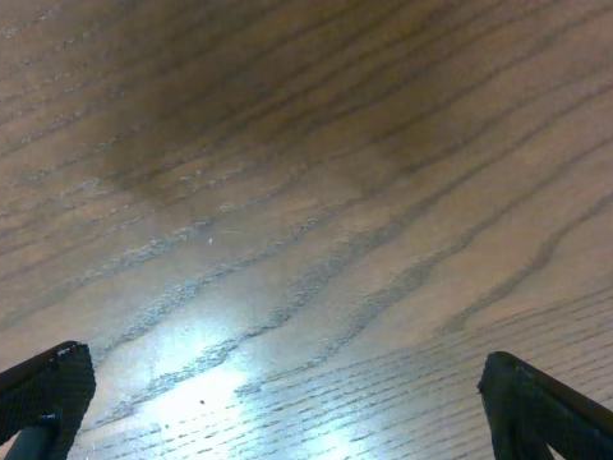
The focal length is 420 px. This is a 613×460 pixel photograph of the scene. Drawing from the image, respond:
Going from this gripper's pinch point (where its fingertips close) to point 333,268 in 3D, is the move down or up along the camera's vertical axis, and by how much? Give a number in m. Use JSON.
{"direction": "up", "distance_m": 0.021}

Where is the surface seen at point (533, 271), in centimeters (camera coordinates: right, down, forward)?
(8.2, 1.5, 15.4)

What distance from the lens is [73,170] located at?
0.446 ft

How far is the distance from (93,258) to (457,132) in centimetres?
13.3

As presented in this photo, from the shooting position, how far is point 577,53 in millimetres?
140

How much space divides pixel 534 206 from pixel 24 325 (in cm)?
18.8

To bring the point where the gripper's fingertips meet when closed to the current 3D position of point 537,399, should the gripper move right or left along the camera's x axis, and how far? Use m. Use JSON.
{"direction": "right", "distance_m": 0.048}

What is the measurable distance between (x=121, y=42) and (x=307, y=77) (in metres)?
0.061

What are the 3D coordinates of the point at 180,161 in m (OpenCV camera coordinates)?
(-0.043, -0.023, 0.138)

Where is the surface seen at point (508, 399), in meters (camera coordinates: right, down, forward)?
(0.042, 0.035, 0.088)

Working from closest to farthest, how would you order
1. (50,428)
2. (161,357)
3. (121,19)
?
(50,428), (121,19), (161,357)

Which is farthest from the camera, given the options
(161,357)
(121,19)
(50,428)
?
(161,357)

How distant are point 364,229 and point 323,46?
0.062 m

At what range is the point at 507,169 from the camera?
14.6cm

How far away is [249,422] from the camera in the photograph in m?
0.158

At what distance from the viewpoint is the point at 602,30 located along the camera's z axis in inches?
5.48

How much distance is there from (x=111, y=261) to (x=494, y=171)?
137 millimetres

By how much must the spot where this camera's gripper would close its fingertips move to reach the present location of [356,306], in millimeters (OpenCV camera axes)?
(24, -7, 57)

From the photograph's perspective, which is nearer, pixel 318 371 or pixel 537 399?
pixel 537 399

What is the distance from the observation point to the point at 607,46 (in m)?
0.140

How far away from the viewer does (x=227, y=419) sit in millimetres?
157

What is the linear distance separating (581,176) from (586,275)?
0.036 meters

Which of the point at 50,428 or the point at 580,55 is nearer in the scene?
the point at 50,428

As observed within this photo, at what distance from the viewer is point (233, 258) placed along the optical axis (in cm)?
14.6

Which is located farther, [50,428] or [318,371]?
[318,371]

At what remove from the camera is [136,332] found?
0.148 meters

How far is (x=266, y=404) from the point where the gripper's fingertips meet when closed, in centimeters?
7.1
